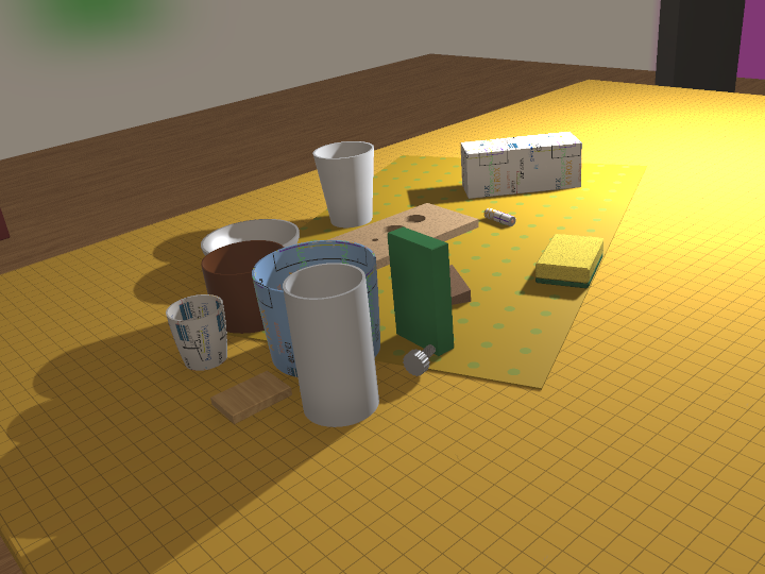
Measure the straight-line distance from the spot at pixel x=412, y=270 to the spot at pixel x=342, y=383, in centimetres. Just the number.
14.5

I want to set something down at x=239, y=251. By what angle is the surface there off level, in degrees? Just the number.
90

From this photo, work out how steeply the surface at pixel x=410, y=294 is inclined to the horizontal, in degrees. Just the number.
90

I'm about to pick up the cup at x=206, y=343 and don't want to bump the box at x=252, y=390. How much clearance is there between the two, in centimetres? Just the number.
5.8

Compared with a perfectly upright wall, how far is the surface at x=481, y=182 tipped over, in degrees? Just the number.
0

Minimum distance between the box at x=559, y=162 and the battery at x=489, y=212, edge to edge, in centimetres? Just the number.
8.1

